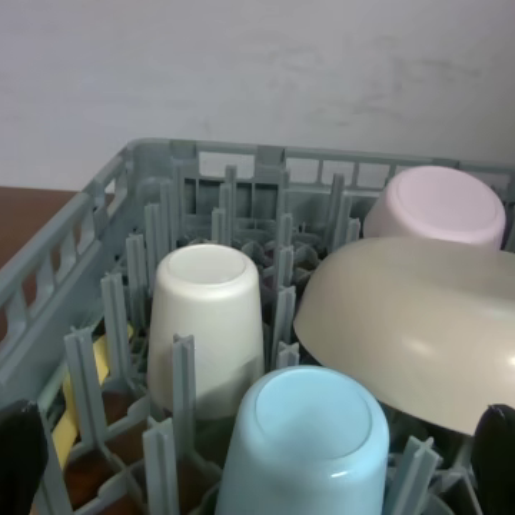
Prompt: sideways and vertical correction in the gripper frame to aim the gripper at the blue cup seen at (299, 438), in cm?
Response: Right: 1.4 cm; down: 5.7 cm

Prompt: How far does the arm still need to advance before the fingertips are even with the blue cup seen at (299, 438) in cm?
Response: 5.2 cm

